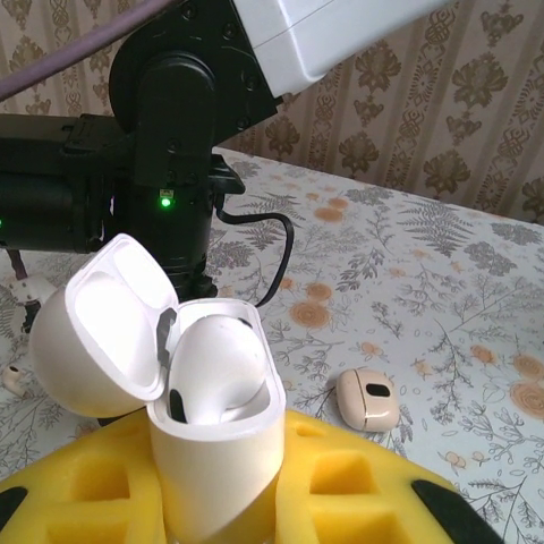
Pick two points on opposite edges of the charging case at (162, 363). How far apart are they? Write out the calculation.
True size ≈ 4.3 cm
Opposite edges: (79, 269), (272, 486)
Apparent size = √((272 - 79)² + (486 - 269)²) = 290 px
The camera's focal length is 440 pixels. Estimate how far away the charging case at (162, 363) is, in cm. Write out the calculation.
Distance = focal length × true size / apparent size = 440 × 4.3 / 290 = 6.5 cm
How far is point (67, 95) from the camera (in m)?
0.703
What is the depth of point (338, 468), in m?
0.069
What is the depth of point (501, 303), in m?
0.469
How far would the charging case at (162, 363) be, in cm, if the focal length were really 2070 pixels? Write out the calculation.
Distance = focal length × true size / apparent size = 2070 × 4.3 / 290 = 30.7 cm
